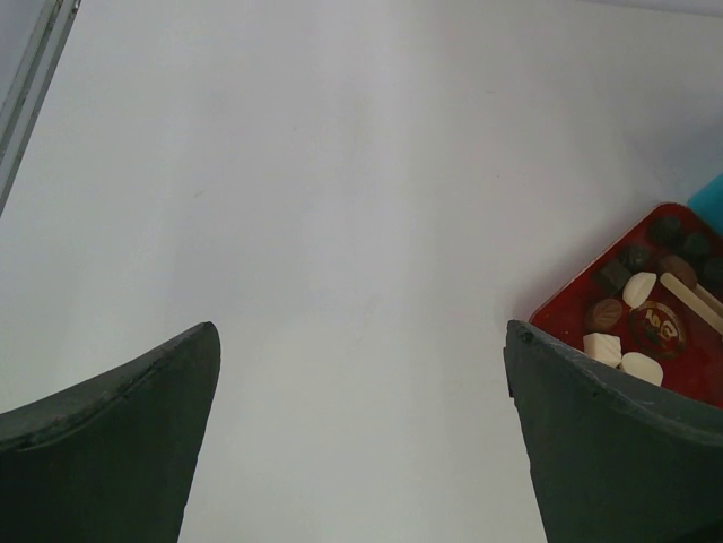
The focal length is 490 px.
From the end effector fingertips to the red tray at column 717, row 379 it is 41.6 centimeters.
